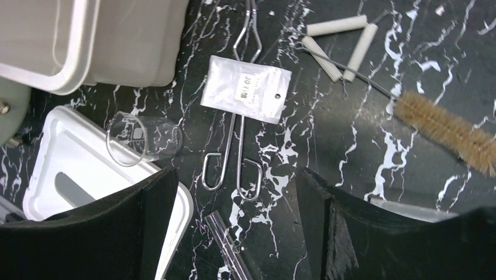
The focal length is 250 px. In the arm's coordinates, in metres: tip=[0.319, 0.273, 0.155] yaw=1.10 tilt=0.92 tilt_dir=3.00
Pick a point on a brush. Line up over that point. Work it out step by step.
Brush: at (443, 126)
Where the gripper would land: (288, 156)
Gap right in the image ≈ 0.138 m
Gap up in the image ≈ 0.030 m
Image right, in the arm's axes = (cos(yaw), sin(yaw)) = (cos(1.10), sin(1.10)) = (0.454, 0.891)
Image up, in the arm's axes = (-sin(yaw), cos(yaw)) = (-0.891, 0.454)
Move = gap right × image right + gap up × image up = 0.138 × (0.454, 0.891) + 0.030 × (-0.891, 0.454) = (0.036, 0.137) m
New position = tip + move = (0.319, 0.273) + (0.036, 0.137) = (0.355, 0.410) m
Length of the move = √(0.036² + 0.137²) = 0.142 m
Lined up to begin with (within 0.02 m)? 0.142 ≥ 0.02, so no
